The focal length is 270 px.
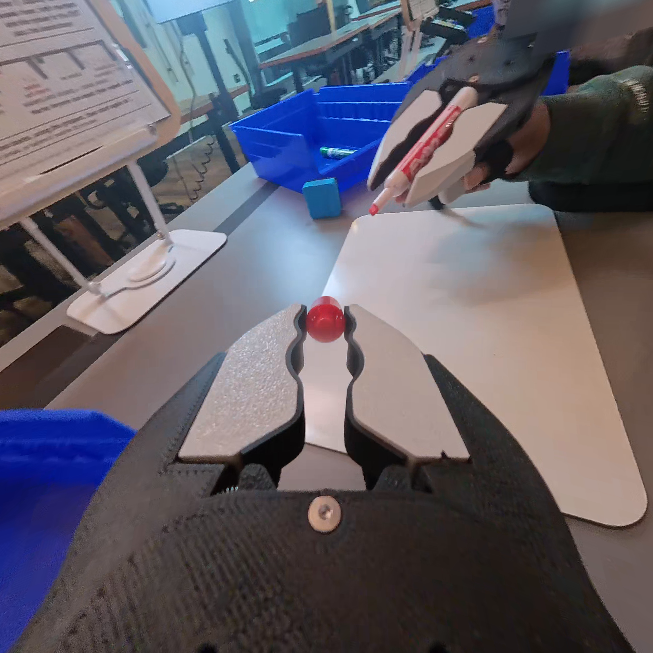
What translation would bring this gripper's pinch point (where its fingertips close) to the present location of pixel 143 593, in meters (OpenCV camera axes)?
(-0.027, 0.049, -0.104)

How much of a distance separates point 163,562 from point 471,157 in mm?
258

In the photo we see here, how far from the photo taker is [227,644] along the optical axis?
3.7 centimetres

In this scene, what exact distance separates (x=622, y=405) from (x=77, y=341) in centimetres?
54.8

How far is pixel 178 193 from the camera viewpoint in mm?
3030

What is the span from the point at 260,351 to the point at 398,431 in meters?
0.052

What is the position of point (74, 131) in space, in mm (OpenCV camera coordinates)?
(-273, -211, 296)

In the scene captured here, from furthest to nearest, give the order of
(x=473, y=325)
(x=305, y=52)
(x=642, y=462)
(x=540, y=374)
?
(x=305, y=52) > (x=473, y=325) > (x=540, y=374) > (x=642, y=462)

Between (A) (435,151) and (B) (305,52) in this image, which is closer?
(A) (435,151)

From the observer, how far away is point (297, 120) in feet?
2.000

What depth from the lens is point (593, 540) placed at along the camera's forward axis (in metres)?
0.139

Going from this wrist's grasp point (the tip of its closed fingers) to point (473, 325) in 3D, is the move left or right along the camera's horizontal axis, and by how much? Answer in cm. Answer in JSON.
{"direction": "right", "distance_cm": 12.7}

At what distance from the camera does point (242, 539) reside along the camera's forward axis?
0.152 feet

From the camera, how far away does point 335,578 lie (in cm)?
4.3

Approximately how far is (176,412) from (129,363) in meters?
0.297

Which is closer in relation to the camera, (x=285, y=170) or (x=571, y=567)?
(x=571, y=567)

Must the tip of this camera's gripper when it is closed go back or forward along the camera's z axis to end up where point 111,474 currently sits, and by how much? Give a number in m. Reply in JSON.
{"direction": "back", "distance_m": 0.085}

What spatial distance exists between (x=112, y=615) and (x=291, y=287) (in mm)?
305

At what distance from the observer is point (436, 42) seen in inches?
44.88

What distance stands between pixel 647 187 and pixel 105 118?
582 mm

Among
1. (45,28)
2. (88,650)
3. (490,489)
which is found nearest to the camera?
(88,650)

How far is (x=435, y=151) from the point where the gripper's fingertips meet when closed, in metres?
0.160

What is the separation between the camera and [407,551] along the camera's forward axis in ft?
0.149

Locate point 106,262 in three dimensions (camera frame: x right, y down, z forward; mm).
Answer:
(-1478, -429, 1842)

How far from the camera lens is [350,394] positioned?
0.079 metres

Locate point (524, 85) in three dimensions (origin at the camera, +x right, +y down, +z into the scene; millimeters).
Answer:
(142, -172, 196)
